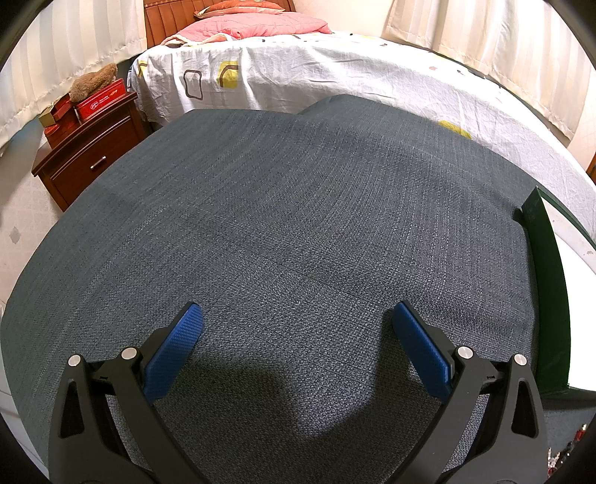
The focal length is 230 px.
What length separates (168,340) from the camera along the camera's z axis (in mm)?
73

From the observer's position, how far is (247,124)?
8.73 inches

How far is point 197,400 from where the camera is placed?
0.081 m

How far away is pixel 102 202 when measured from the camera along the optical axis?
0.160m

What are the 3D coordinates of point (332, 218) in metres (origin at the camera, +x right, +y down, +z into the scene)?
(0.022, -0.014, 0.144)

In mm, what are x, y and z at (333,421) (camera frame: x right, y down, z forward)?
(15, 80, 77)

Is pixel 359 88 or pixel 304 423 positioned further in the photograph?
pixel 359 88

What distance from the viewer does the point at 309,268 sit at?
0.123 metres

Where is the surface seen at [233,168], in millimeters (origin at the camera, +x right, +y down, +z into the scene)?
(-52, -58, 175)

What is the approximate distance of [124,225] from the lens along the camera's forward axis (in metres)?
0.142

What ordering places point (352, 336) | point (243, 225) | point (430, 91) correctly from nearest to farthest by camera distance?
1. point (352, 336)
2. point (243, 225)
3. point (430, 91)

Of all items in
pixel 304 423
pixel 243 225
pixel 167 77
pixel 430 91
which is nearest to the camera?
pixel 304 423

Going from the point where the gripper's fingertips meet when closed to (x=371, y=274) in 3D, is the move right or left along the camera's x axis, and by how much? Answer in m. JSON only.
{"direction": "right", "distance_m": 0.040}

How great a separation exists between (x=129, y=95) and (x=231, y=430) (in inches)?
36.97

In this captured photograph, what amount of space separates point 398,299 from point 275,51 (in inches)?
22.01

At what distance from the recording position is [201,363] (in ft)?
0.302

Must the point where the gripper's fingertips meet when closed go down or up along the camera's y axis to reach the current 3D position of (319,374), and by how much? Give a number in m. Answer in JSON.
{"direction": "down", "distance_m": 0.026}

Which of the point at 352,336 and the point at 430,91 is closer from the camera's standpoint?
the point at 352,336

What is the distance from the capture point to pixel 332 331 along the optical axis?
10.3 cm

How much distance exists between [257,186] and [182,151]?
0.108m

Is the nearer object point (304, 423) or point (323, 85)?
point (304, 423)

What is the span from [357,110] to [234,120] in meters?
0.186

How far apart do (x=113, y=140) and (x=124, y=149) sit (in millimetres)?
70

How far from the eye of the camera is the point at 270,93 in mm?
459

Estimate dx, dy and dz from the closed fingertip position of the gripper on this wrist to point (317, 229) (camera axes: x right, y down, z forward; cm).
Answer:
(1.2, -4.2, 0.8)

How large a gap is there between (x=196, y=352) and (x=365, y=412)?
85mm

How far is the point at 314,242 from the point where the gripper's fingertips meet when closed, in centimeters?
3.5
